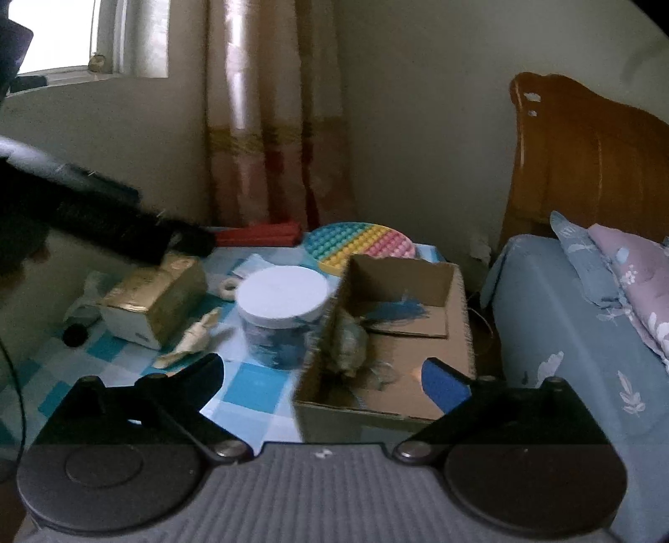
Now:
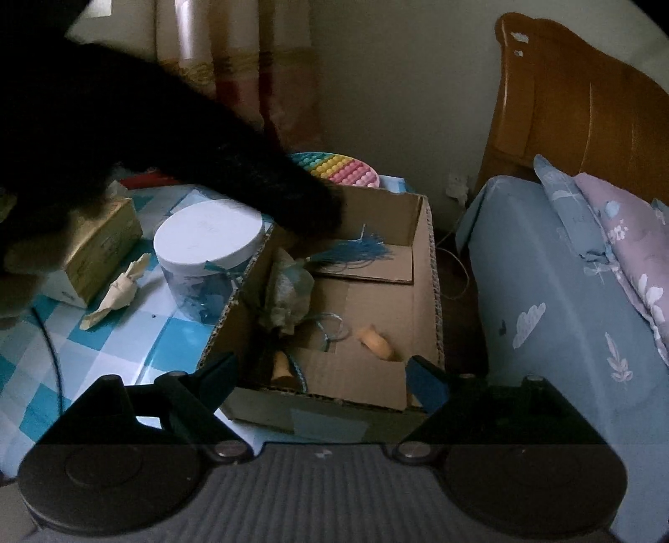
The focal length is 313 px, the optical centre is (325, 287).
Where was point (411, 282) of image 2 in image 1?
[446, 336]
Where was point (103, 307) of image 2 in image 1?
[179, 350]
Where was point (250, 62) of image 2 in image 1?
[294, 133]
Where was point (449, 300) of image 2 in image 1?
[474, 356]
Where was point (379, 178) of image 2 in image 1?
[414, 246]
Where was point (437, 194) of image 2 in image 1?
[462, 256]
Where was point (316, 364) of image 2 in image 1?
[373, 400]
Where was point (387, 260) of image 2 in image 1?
[425, 318]
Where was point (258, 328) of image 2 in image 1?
[327, 371]
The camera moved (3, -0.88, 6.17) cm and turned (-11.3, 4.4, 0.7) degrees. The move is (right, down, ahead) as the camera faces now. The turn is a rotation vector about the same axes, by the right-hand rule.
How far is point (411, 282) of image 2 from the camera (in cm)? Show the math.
Same point in image 1: (446, 336)
Lens distortion: too large to triangulate
Depth by eye ≈ 29.0 cm
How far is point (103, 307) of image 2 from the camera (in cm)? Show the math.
Same point in image 1: (179, 350)
Lens distortion: too large to triangulate
Depth by eye ≈ 24.1 cm
